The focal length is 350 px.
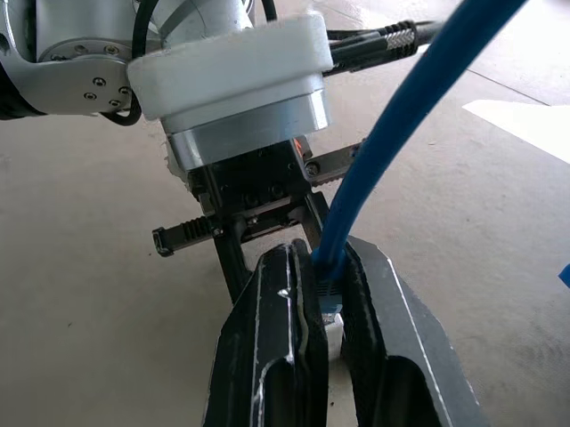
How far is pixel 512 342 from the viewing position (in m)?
0.139

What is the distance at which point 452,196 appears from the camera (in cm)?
19.2

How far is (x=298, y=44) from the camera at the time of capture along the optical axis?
0.081 meters

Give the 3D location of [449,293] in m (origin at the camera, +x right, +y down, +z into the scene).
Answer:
(0.076, 0.036, 0.157)

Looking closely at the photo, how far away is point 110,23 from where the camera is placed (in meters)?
0.156

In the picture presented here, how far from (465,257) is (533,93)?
0.154 m

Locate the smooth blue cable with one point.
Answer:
[402,124]

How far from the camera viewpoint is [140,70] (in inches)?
3.22

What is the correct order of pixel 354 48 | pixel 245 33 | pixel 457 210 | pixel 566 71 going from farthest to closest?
pixel 566 71
pixel 457 210
pixel 354 48
pixel 245 33

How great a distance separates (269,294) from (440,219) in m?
0.145

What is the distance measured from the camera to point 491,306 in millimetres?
150

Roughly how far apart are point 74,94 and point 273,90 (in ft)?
0.451

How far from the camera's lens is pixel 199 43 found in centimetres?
8.1

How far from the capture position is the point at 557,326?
14.0 centimetres

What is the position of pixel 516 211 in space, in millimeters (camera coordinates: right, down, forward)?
(122, -1, 180)

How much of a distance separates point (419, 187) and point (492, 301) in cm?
7.4

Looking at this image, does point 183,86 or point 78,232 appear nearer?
point 183,86

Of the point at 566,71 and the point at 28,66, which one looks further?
the point at 566,71
